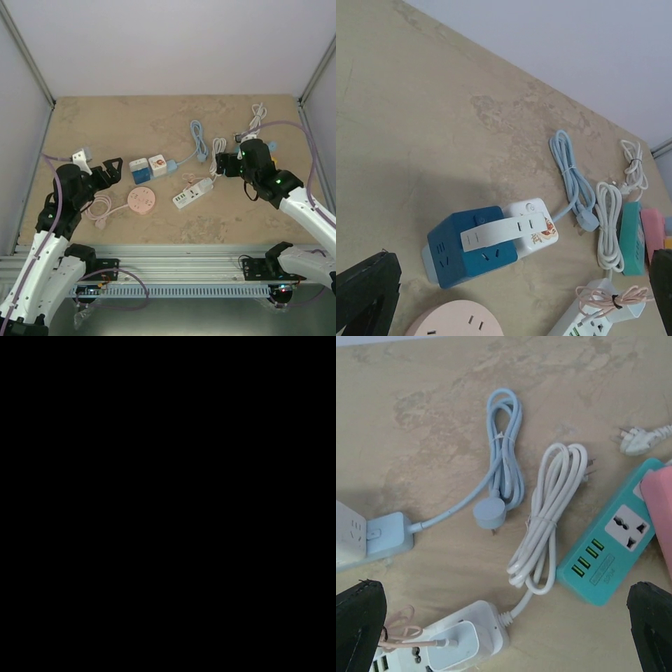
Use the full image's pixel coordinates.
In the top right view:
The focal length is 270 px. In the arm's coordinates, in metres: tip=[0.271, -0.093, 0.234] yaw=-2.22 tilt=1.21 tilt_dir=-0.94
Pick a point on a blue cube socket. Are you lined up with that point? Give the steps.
Blue cube socket: pixel (451, 251)
Going straight down, the gripper lands at: (369, 335)
Error right in the picture ≈ 0.035 m
Error up in the picture ≈ 0.062 m
Picture right, in the arm's axes = (cos(yaw), sin(yaw)) = (cos(-2.22), sin(-2.22)) = (-0.605, -0.797)
Picture up, in the arm's axes = (-sin(yaw), cos(yaw)) = (0.797, -0.605)
Move = error right × picture right + error up × picture up = 0.035 × (-0.605, -0.797) + 0.062 × (0.797, -0.605) = (0.028, -0.065) m
New position = tip + move = (0.271, -0.093) + (0.028, -0.065) = (0.299, -0.158) m
Length of the move = √(0.028² + (-0.065)²) = 0.071 m
Lined up (within 0.02 m)? 0.071 ≥ 0.02, so no
